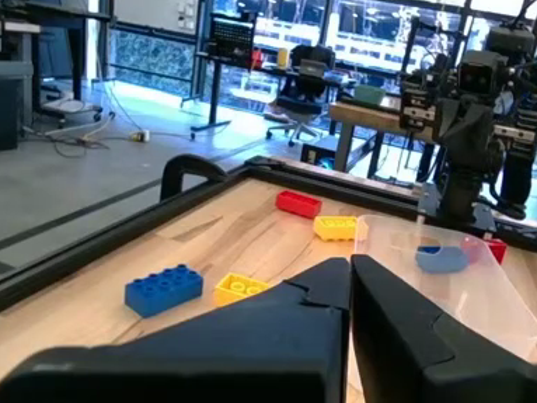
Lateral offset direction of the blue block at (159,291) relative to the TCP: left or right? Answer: left
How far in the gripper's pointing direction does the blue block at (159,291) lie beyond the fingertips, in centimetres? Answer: 25.6
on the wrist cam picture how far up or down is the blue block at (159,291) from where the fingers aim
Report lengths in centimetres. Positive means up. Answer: -16.3
